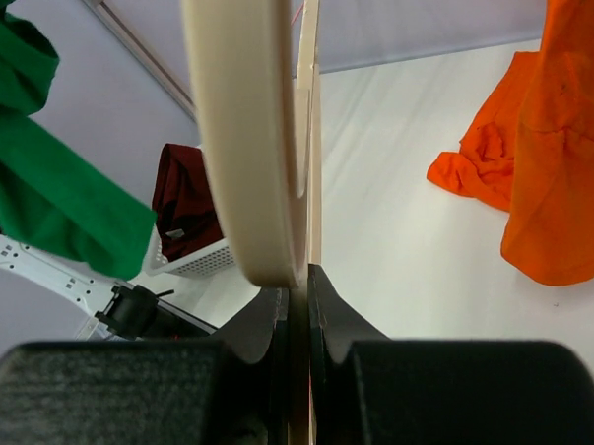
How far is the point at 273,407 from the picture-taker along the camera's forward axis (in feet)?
0.250

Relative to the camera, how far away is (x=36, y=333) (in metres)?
0.854

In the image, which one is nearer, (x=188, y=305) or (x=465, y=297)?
(x=465, y=297)

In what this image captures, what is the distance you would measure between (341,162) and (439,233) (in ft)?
0.922

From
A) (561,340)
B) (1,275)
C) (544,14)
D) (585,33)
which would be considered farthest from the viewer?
(1,275)

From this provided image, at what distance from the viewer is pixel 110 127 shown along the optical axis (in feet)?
2.868

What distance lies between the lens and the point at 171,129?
979 millimetres

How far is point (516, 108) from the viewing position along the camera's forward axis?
0.629m

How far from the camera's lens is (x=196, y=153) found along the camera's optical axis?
74.1cm

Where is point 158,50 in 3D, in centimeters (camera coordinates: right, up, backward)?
(-34.4, 42.5, -95.4)

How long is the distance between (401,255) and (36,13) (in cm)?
80.9

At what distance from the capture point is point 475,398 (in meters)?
0.031

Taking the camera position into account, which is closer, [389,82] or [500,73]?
[500,73]

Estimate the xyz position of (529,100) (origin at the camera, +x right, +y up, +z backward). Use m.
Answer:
(0.191, 0.100, -0.310)

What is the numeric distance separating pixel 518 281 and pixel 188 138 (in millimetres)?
835

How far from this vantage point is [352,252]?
637 millimetres

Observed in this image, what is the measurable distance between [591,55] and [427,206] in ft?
1.143

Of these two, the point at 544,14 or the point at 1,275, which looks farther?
the point at 1,275

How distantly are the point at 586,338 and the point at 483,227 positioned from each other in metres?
0.186

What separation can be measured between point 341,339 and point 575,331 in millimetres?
462

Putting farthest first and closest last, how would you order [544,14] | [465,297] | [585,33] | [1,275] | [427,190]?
[1,275], [544,14], [427,190], [465,297], [585,33]

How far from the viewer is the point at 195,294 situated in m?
0.780

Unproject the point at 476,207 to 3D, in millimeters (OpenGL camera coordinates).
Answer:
(267, 23, -567)
